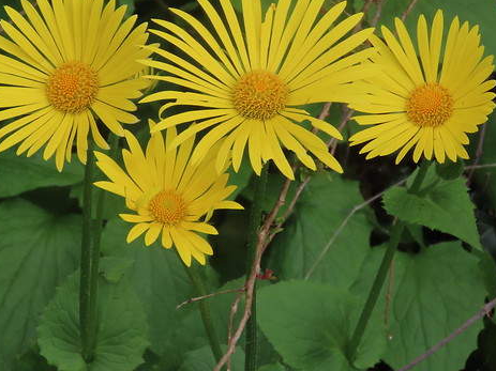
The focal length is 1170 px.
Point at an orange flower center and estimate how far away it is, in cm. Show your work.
Position in the image: (259, 95)
Opposite edges: (233, 97), (288, 93)
Size in pixels = sqrt((288 - 233)^2 + (97 - 93)^2) = 55 px
Real size ≈ 1.3 cm
Depth = focal length * real size / size in pixels = 1170 * 1.3 / 55 = 27.7 cm
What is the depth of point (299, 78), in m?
0.280
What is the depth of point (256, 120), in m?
0.273
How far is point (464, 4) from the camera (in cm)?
40.6
